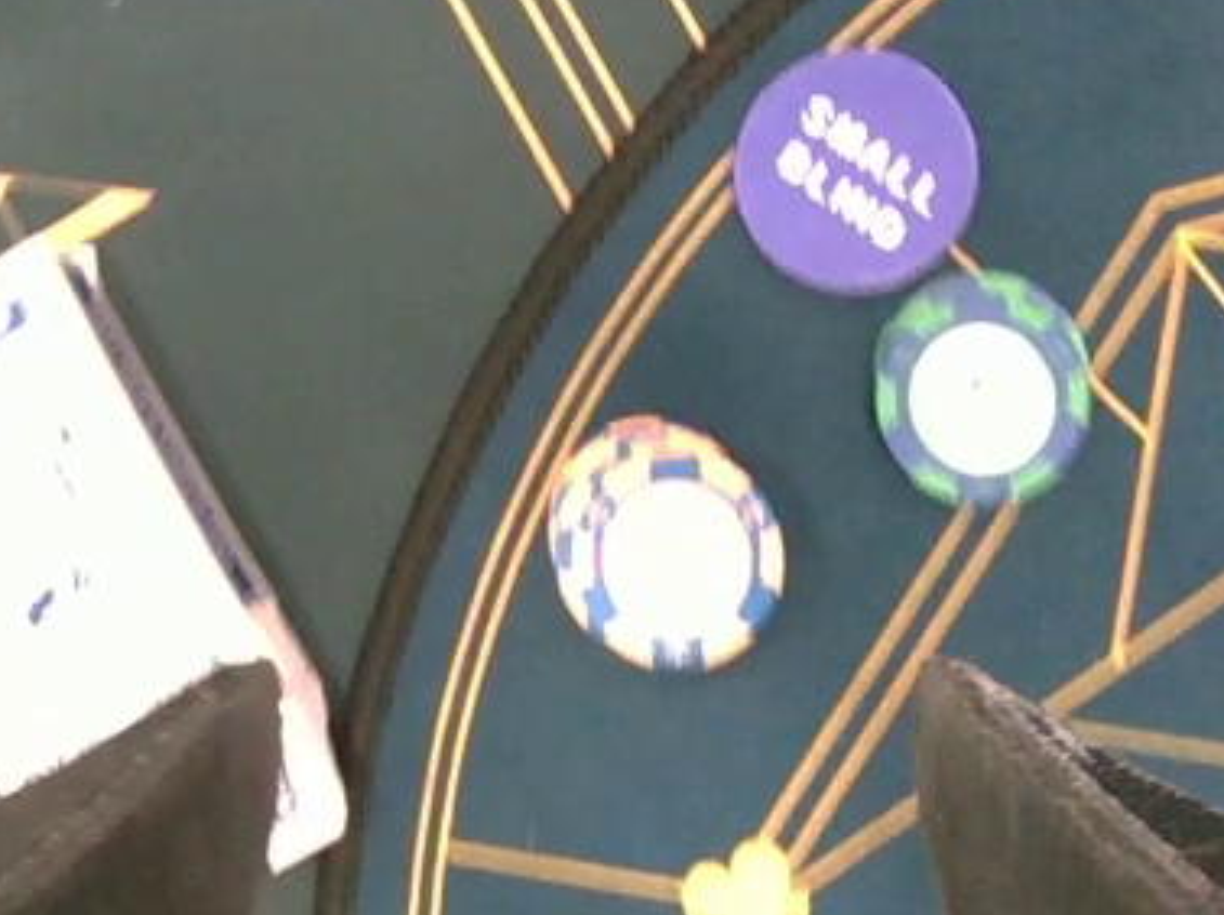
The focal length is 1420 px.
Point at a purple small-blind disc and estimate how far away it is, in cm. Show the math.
Position in the image: (858, 144)
Edge pixels: (735, 171), (978, 171)
Size in the image = 978 - 735 = 243 px
True size ~ 4.7 cm
Distance = focal length * true size / size in the image = 1420 * 4.7 / 243 = 27.5 cm
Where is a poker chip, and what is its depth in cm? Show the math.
Position in the image: (985, 394)
Edge pixels: (982, 274), (982, 504)
Size in the image = 504 - 274 = 230 px
True size ~ 4.4 cm
Distance = focal length * true size / size in the image = 1420 * 4.4 / 230 = 27.2 cm
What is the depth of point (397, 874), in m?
0.30
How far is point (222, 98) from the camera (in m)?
0.30
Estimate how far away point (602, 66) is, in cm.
29.0
